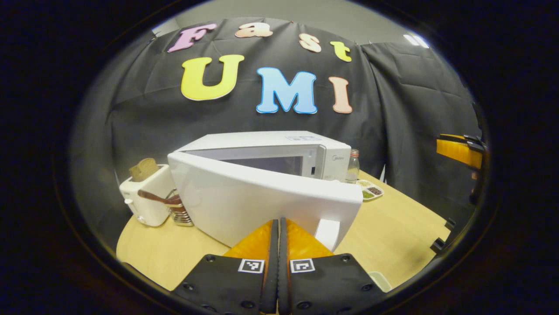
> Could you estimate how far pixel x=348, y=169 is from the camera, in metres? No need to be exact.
0.43 metres
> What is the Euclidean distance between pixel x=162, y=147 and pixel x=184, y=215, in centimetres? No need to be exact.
47 centimetres
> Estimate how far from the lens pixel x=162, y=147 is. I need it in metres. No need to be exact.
0.53 metres
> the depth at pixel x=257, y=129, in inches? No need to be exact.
28 inches
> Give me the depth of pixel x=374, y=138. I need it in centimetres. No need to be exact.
90 centimetres
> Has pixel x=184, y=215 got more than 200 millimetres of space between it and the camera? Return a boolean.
true
